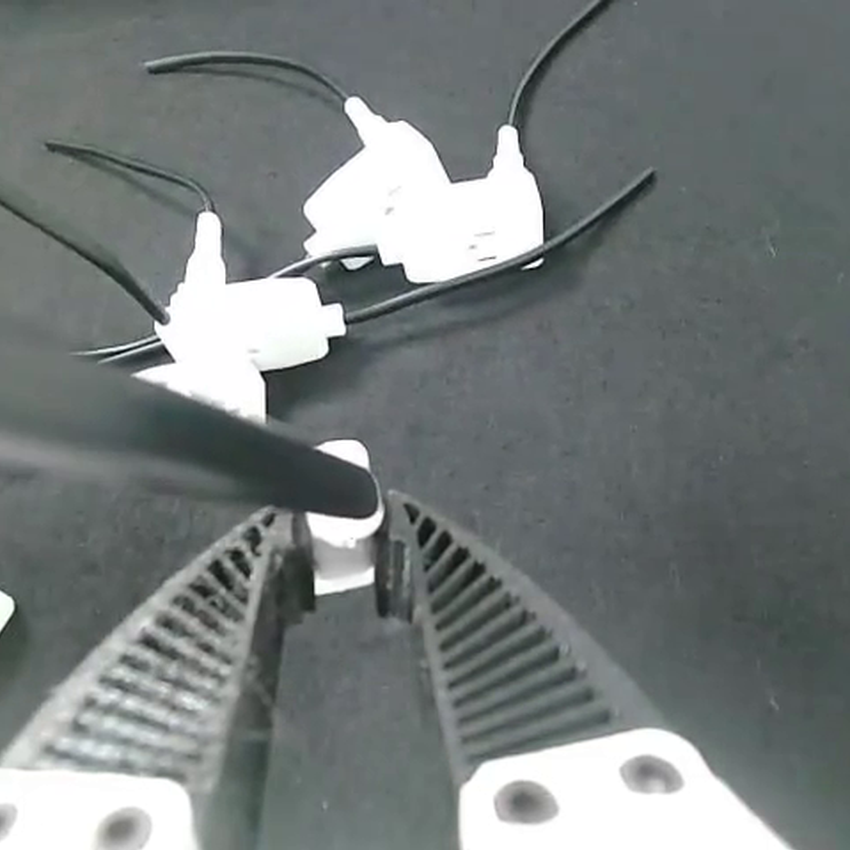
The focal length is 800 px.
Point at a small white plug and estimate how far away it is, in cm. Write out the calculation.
Location: (396, 167)
Edge pixels: (355, 246), (405, 122)
Size in the image = √((405 - 355)² + (246 - 122)²) = 134 px
True size ≈ 4.6 cm
Distance = focal length · true size / size in the image = 800 · 4.6 / 134 = 27.5 cm
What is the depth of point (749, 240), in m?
0.271
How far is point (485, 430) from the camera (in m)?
0.256
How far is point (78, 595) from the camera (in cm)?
25.6
